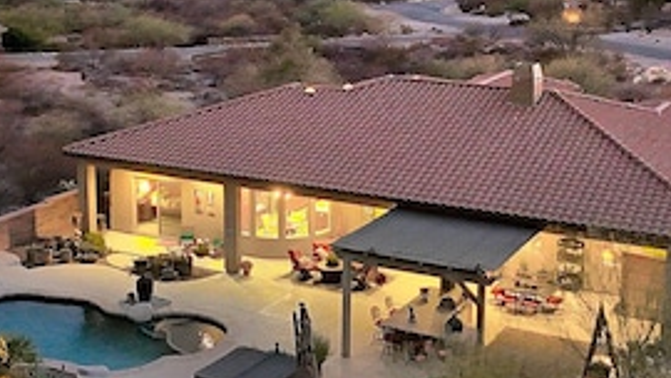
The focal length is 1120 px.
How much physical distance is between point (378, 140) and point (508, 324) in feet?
15.7

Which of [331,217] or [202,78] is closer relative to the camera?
[331,217]

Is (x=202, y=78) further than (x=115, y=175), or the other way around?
(x=202, y=78)

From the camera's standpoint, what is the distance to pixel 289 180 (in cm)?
2176

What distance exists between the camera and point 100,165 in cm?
2462

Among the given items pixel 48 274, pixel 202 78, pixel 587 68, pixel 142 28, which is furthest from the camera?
pixel 142 28

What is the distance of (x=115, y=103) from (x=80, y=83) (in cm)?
769

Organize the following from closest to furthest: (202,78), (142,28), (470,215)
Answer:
(470,215), (202,78), (142,28)

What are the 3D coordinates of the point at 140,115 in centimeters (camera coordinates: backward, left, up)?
(-3679, 640, 240)

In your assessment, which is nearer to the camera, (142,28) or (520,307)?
(520,307)

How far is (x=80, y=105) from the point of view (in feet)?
133

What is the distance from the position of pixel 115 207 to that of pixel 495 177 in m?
9.62

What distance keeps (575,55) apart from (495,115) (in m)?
26.3

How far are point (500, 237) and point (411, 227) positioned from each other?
64.9 inches

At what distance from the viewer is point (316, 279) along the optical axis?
2281 centimetres

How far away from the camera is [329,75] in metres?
42.6

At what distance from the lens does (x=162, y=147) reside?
2395 centimetres

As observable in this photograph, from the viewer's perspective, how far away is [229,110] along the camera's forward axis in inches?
995

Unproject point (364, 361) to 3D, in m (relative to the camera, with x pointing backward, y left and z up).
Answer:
(-18.94, -0.48, -2.91)

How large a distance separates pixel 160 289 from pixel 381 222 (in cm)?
513

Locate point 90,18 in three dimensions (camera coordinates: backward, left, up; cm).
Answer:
(-6822, 1489, 1035)

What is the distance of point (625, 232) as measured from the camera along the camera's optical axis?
18393 millimetres

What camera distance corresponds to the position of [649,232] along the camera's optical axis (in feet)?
59.7
